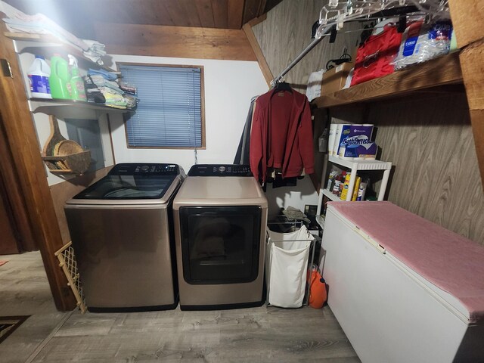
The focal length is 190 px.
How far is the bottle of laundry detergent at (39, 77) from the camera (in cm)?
115.4
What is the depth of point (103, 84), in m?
1.57
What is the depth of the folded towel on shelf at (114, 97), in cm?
159.1
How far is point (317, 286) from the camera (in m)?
1.48
